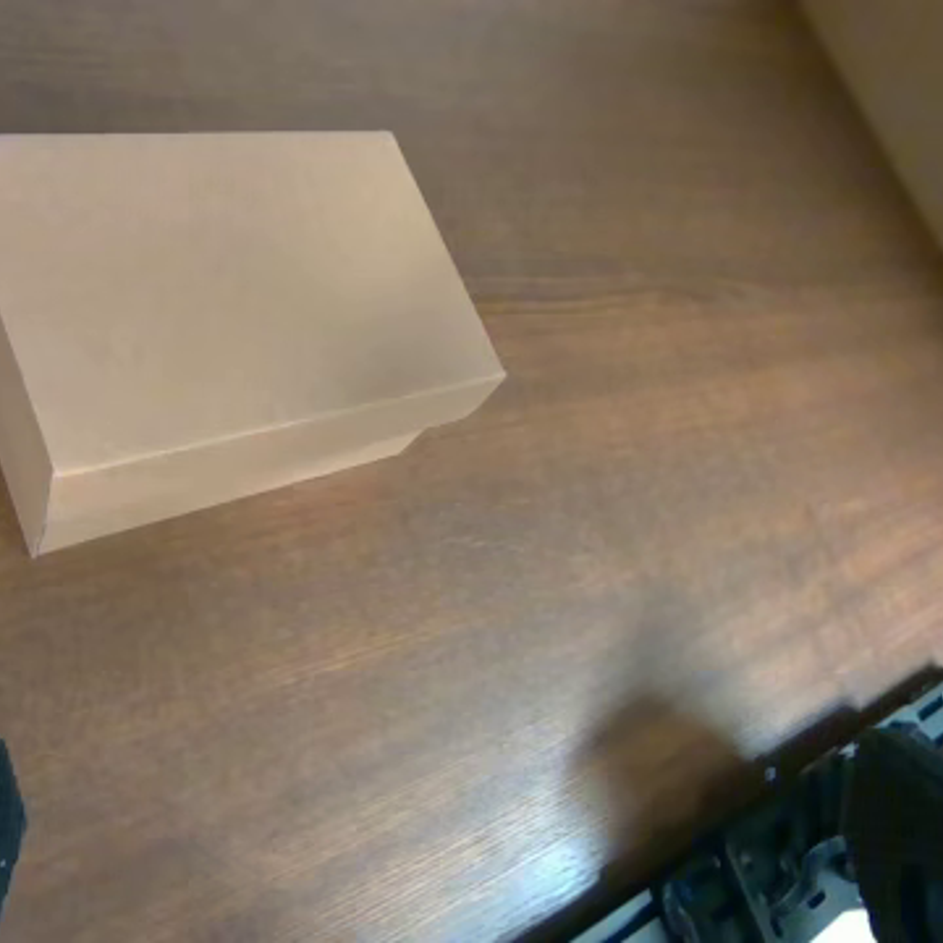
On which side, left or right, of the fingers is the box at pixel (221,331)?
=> left
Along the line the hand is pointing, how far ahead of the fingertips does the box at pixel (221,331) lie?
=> roughly 241 mm
